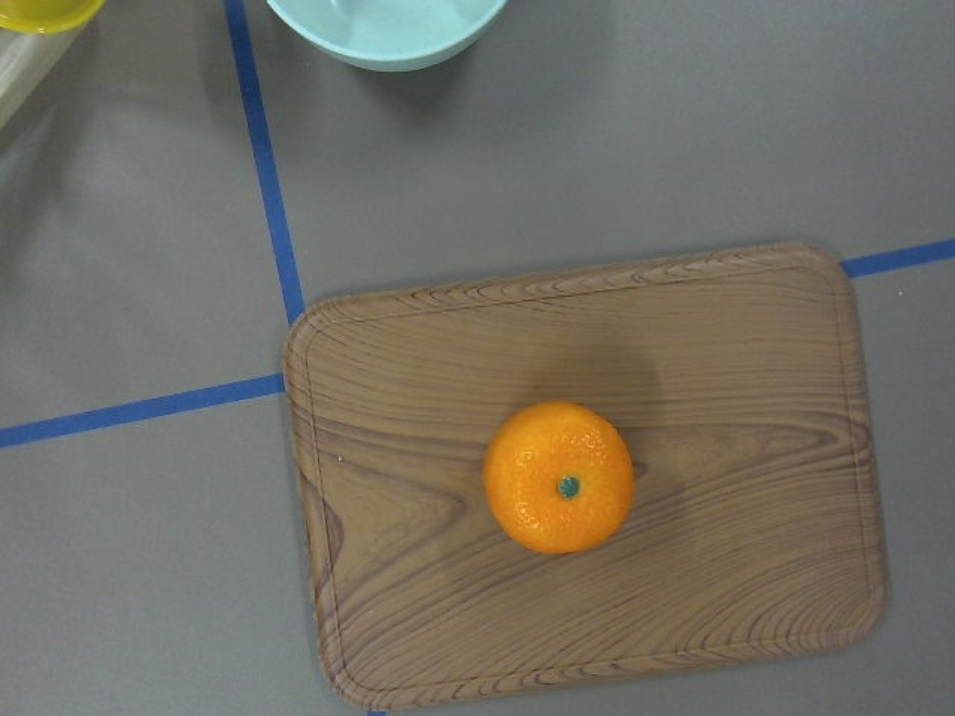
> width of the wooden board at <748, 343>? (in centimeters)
About 21.2 centimeters
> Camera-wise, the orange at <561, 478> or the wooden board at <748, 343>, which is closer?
The orange
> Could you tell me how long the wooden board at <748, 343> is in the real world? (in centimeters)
About 29.7 centimeters
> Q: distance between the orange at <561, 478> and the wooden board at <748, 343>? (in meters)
About 0.132 meters
